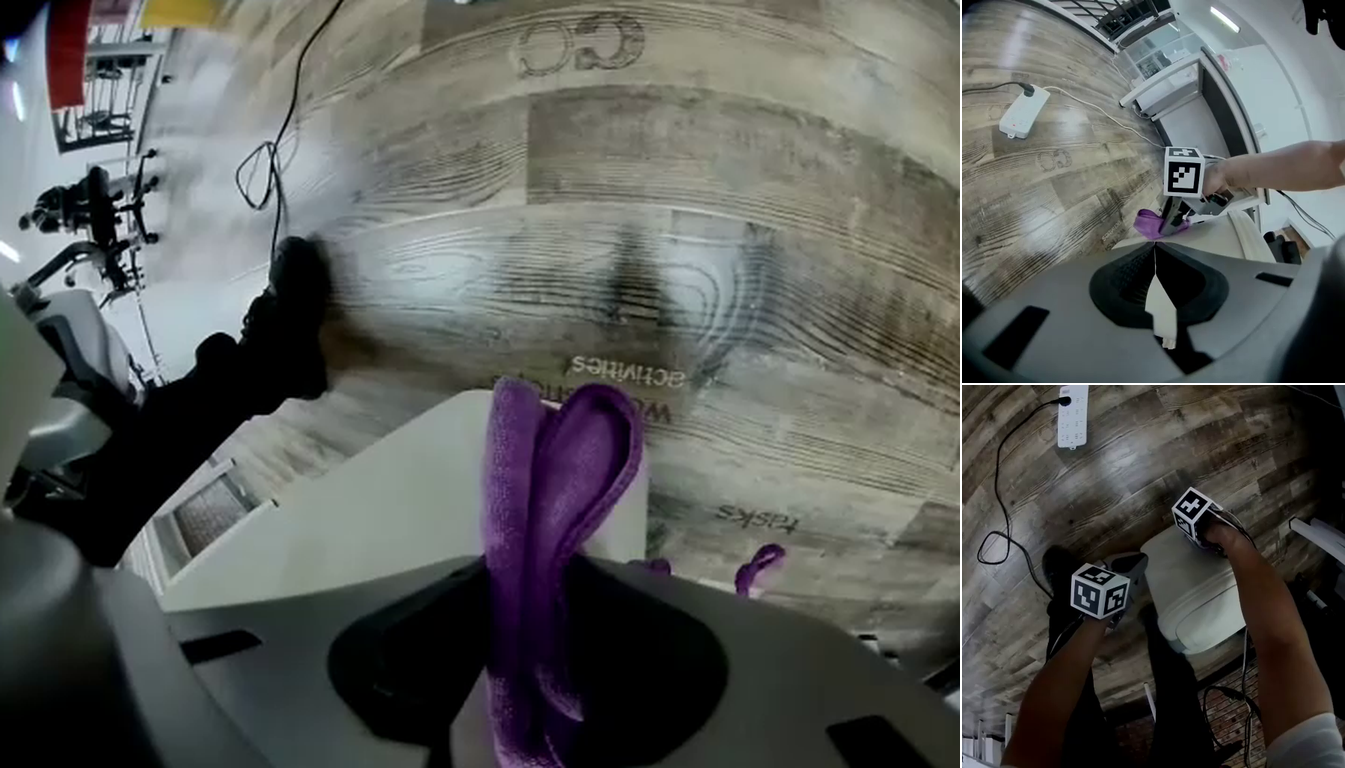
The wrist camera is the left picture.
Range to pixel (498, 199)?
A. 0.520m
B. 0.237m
B
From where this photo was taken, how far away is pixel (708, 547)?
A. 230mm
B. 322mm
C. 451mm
A
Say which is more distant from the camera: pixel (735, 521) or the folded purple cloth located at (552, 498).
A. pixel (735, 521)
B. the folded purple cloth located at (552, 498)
A
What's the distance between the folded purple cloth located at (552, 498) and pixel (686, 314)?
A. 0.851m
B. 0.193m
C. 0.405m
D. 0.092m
B
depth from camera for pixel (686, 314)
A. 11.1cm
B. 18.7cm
B
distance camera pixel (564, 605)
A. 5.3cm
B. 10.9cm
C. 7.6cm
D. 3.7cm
C
